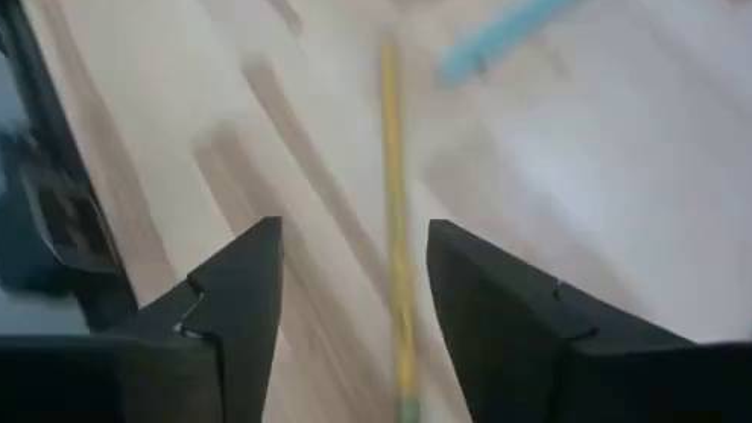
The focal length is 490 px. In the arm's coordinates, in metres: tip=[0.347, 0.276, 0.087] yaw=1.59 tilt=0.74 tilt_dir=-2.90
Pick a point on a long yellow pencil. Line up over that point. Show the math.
Long yellow pencil: pixel (401, 260)
Spot straight below the gripper: (386, 287)
Gap right in the image ≈ 0.007 m
Gap up in the image ≈ 0.011 m
Image right, in the arm's axes = (cos(yaw), sin(yaw)) = (cos(1.59), sin(1.59)) = (-0.019, 1.000)
Image up, in the arm's axes = (-sin(yaw), cos(yaw)) = (-1.000, -0.019)
Move = gap right × image right + gap up × image up = 0.007 × (-0.019, 1.000) + 0.011 × (-1.000, -0.019) = (-0.011, 0.007) m
Goal = tip + move = (0.347, 0.276) + (-0.011, 0.007) = (0.336, 0.283) m
Length of the move = √((-0.011)² + 0.007²) = 0.013 m
Lined up before moving (within 0.02 m)? 0.013 < 0.02, so yes
